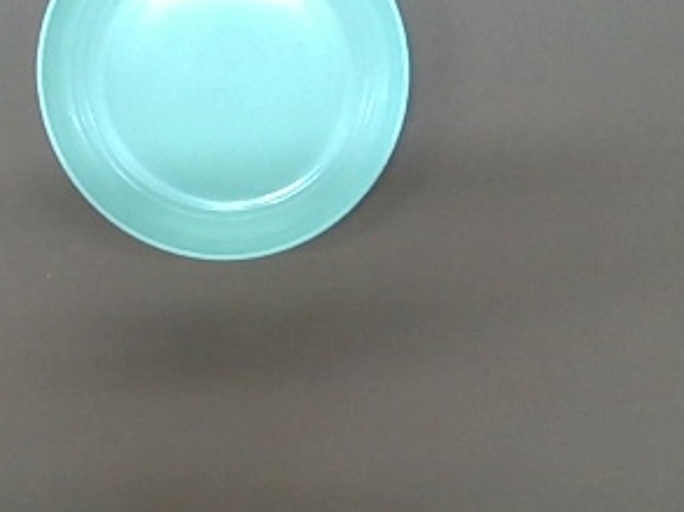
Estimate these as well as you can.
| distance from camera to the surface at [384, 354] | 54.6 centimeters |
| depth reading for the surface at [428, 372] | 55.1 centimeters |
| the surface at [552, 482] camera distance | 57.7 centimeters |
| estimated depth of the green plate at [225, 71] | 48.9 centimeters |
| line length the surface at [528, 12] to the surface at [150, 487] | 35.8 centimeters |
